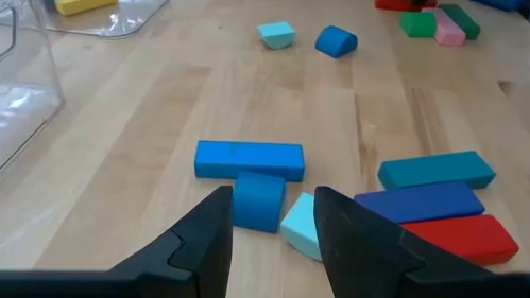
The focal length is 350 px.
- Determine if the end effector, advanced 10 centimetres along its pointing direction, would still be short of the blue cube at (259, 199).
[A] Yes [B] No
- [B]
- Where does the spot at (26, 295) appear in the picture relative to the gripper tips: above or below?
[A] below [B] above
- [A]
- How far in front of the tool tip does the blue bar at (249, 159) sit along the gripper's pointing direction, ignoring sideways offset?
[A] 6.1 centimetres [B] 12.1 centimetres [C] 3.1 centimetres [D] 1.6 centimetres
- [B]
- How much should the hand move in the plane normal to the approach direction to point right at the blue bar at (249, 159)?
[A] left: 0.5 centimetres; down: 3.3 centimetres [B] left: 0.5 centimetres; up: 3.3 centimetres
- [A]
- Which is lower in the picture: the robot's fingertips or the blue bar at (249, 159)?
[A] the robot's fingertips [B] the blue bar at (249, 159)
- [A]
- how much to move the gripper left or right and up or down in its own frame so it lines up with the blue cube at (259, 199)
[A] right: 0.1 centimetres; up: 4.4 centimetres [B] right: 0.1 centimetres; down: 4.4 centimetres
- [B]
